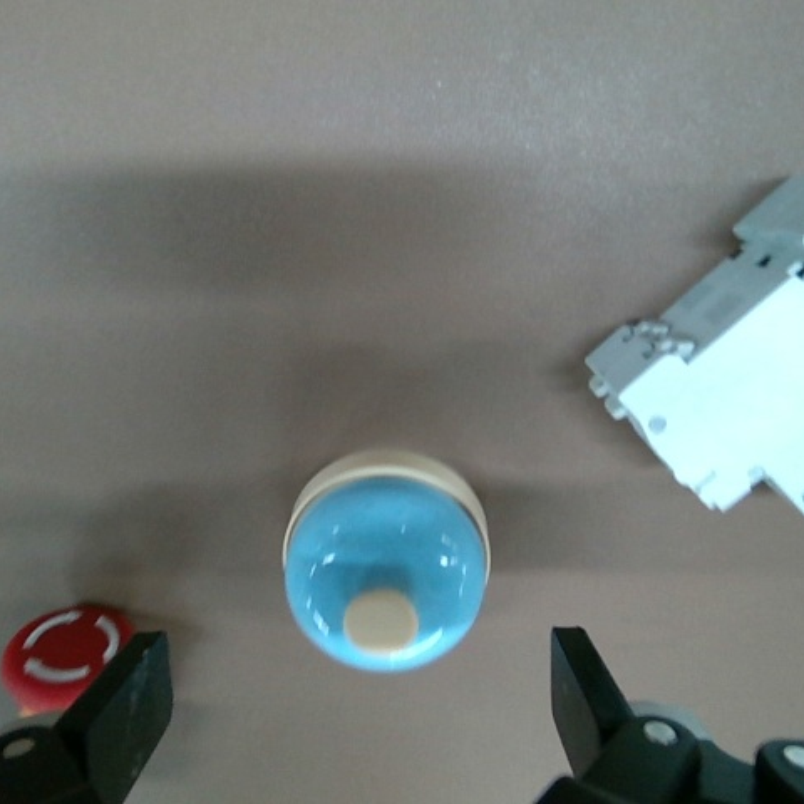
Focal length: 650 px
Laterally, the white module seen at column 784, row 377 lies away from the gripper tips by 4.0 in to the right.
